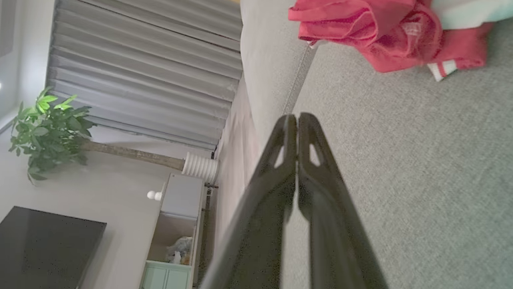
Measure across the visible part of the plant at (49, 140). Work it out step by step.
Actual size ≈ 78.2 cm
Edge pixels: (43, 178), (57, 96)
Size in the image = √((57 − 43)² + (178 − 96)²) = 83 px
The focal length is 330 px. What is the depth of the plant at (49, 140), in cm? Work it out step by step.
Depth = focal length × actual size ÷ size in the image = 330 × 78.2 ÷ 83 = 310.9 cm
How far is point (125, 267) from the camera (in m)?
2.48
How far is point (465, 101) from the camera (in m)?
0.16
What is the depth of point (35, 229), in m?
2.40
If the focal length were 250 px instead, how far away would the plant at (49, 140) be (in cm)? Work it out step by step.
Depth = focal length × actual size ÷ size in the image = 250 × 78.2 ÷ 83 = 235.5 cm
